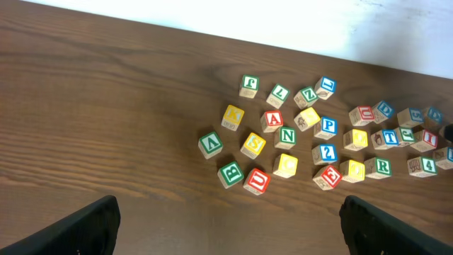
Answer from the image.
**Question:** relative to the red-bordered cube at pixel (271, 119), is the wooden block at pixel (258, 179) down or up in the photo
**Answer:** Down.

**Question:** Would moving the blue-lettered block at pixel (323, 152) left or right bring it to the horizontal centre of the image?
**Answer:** Left.

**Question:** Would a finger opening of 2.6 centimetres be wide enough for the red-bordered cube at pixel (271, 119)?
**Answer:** No.

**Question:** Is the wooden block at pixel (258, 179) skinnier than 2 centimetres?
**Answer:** No.

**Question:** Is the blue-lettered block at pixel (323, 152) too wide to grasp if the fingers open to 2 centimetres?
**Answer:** Yes.

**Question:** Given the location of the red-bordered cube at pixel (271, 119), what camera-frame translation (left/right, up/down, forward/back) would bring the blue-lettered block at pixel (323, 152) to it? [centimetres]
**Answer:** Left: 8.9 centimetres; up: 5.8 centimetres; forward: 0.9 centimetres.

